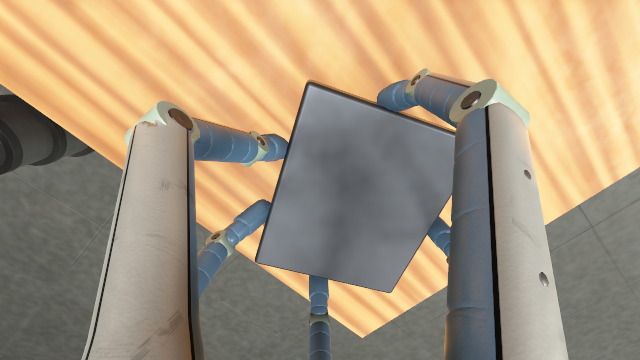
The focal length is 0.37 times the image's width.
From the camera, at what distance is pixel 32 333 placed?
1.615 metres

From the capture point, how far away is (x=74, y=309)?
1533 mm

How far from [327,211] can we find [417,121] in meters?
0.076

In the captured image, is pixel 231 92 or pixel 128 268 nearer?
pixel 128 268

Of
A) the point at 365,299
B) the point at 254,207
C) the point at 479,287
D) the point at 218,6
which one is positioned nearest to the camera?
the point at 479,287

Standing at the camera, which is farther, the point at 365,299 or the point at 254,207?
the point at 365,299

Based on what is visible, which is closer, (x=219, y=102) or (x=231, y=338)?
(x=219, y=102)

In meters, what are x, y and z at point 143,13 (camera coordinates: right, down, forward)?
(-0.173, -0.163, 0.249)

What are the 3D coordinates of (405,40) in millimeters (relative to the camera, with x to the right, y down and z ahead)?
(88, -144, 262)

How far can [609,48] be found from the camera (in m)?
0.268

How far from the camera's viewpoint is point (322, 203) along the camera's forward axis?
0.533 feet

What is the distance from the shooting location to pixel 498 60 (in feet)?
0.889

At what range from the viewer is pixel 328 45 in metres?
0.263

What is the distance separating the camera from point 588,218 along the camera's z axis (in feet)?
4.325

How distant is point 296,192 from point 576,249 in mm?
1933

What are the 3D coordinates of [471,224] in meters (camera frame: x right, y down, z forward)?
(0.028, 0.008, 0.047)

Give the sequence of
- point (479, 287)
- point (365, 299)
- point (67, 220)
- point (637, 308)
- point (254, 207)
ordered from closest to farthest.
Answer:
point (479, 287), point (254, 207), point (365, 299), point (67, 220), point (637, 308)

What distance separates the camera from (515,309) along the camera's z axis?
0.036 metres

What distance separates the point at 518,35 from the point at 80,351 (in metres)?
2.644

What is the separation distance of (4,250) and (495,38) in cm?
220.8

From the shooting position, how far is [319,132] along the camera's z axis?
5.63 inches

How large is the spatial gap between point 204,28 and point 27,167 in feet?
4.974

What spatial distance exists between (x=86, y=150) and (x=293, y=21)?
650 millimetres
